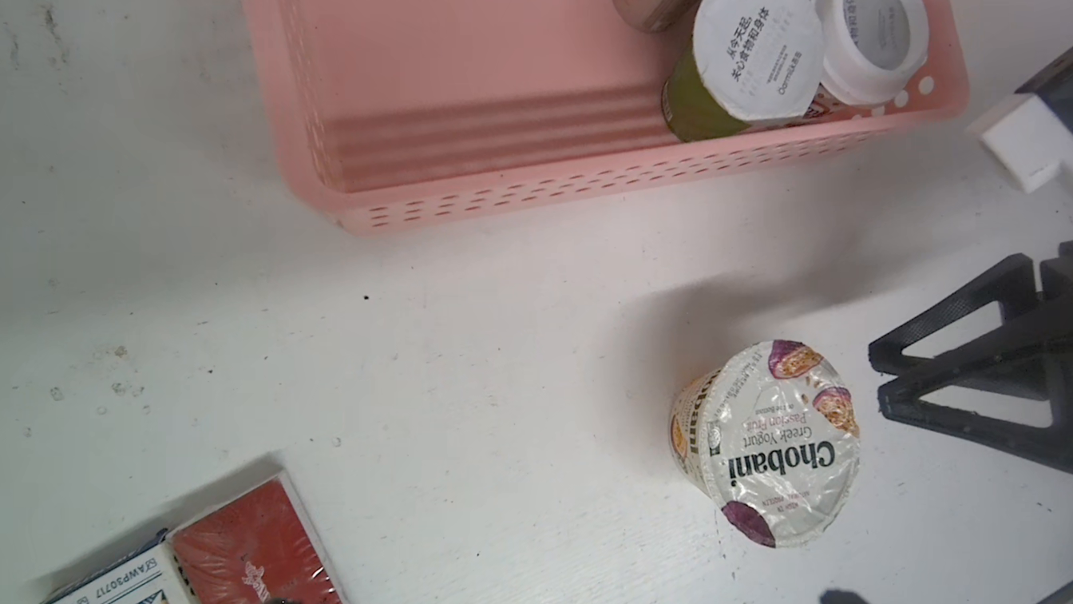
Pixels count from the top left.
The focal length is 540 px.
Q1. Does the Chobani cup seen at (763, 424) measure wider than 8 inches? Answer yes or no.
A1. No.

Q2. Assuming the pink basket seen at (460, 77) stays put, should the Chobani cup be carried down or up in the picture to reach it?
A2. Up.

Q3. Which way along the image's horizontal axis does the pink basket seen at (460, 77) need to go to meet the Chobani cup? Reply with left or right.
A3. Right.

